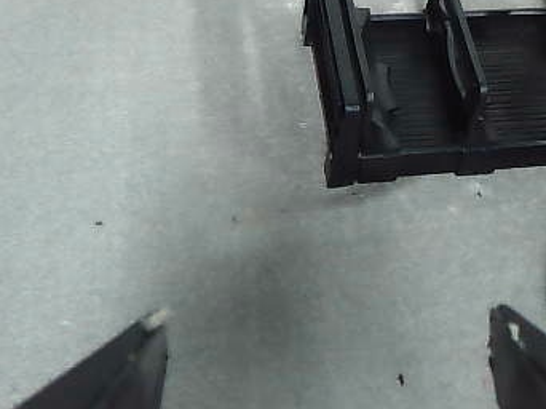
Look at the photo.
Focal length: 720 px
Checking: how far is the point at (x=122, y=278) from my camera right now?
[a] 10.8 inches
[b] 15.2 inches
b

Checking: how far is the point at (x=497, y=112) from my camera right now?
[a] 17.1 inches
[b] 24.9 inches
a

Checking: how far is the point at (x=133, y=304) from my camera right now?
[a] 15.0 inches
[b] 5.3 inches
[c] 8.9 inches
a

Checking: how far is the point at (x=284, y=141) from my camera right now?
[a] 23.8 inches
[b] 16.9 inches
b

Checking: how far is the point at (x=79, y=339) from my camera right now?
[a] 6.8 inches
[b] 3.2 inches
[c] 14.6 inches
c

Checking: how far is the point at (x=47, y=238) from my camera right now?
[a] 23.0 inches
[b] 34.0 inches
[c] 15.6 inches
c

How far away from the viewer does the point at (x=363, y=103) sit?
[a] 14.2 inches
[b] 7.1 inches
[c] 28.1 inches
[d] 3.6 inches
a

